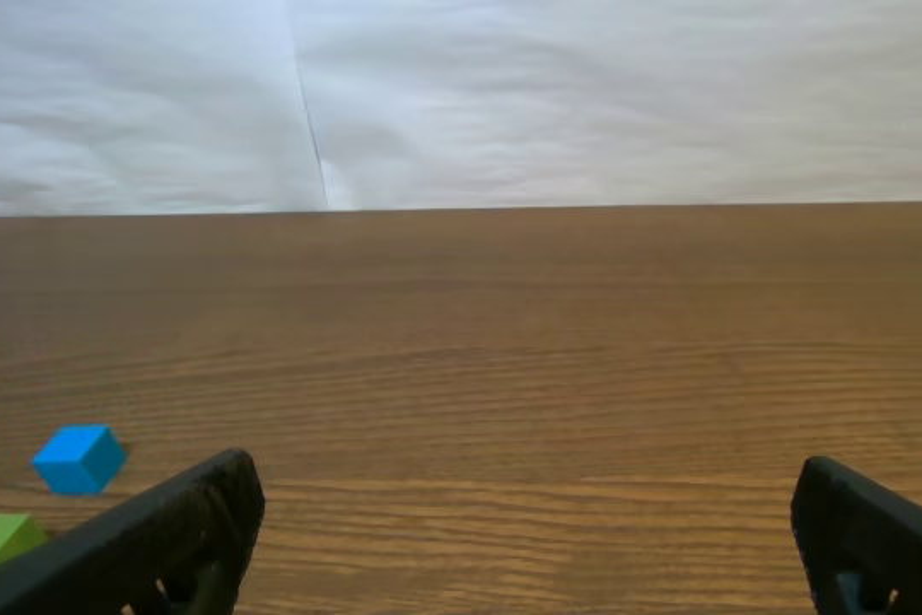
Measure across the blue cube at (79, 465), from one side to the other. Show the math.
Actual size: about 3.9 cm
Edges: (79, 424), (79, 494)
Size in pixels = 494 - 424 = 70 px
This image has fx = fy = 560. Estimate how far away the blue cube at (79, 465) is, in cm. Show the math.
Depth = focal length * actual size / size in pixels = 560 * 3.9 / 70 = 31.2 cm
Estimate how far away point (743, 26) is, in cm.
52.2
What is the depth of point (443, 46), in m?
0.539
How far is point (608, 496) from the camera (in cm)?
29.8
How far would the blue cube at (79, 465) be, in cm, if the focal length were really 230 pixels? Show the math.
Depth = focal length * actual size / size in pixels = 230 * 3.9 / 70 = 12.8 cm
